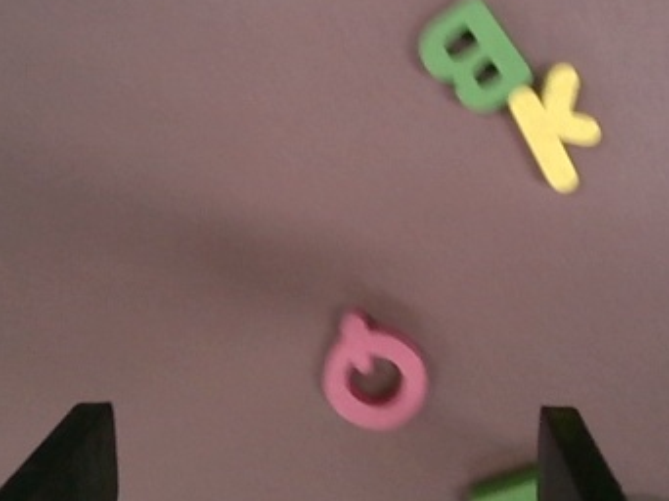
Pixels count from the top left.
Operator: Interpolating halfway from the pink letter at pixel 360,343 toward the small green letter at pixel 470,53, is the new point to the left or right of where you started?
A. left
B. right
Robot: B. right
Operator: If this photo is mirrored horizontally, which side of the small green letter at pixel 470,53 will the pink letter at pixel 360,343 be on, left or right?
A. left
B. right
Robot: B. right
Operator: Sliding a ruler held flat across the picture from its top edge downward, which of the pink letter at pixel 360,343 or the small green letter at pixel 470,53 does the ruler reach first?
A. the small green letter
B. the pink letter
Robot: A. the small green letter
